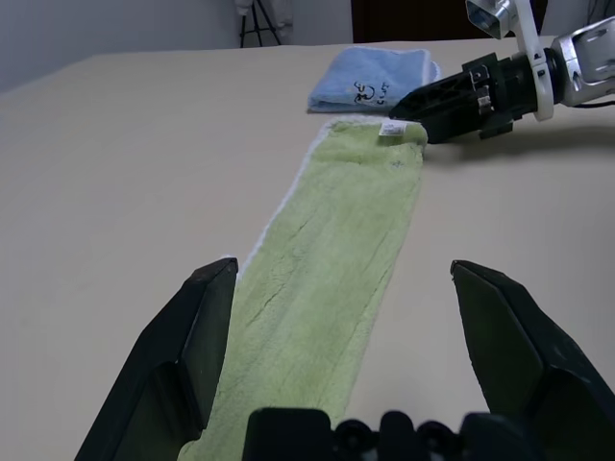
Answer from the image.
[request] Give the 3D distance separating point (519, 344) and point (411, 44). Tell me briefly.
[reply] The distance is about 74.9 centimetres.
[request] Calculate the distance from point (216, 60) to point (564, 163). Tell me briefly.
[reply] Somewhere around 73.9 centimetres.
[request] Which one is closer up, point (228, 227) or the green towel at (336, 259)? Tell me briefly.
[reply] That's the green towel at (336, 259).
